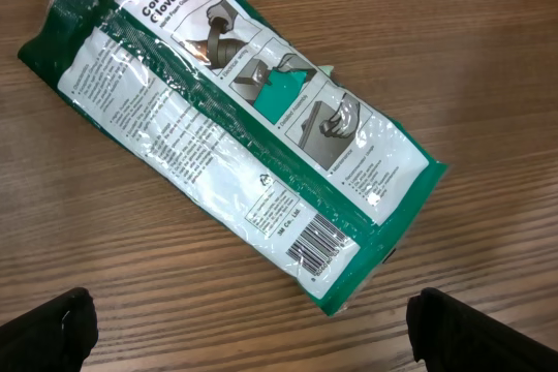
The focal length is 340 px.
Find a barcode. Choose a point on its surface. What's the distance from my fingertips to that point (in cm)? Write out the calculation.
Where the fingertips would meet: at (254, 305), depth ≈ 9.5 cm
Barcode: at (321, 241), depth ≈ 23.2 cm
Ahead = object depth - fingertip depth = 23.2 - 9.5 = 13.7 cm
Right of the fingertips ≈ 4.5 cm
Down from the fingertips ≈ 0.4 cm
Distance = √(ahead² + right² + down²) = √(13.7² + 4.5² + 0.4²) = 14.4 cm
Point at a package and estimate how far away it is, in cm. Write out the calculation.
Position in the image: (177, 71)
Opposite edges: (175, 184), (288, 44)
Size in the image = √((288 - 175)² + (184 - 44)²) = 180 px
True size ≈ 12.1 cm
Distance = focal length × true size / size in the image = 340 × 12.1 / 180 = 22.9 cm
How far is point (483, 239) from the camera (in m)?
0.29
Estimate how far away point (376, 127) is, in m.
0.23
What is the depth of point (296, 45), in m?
0.27
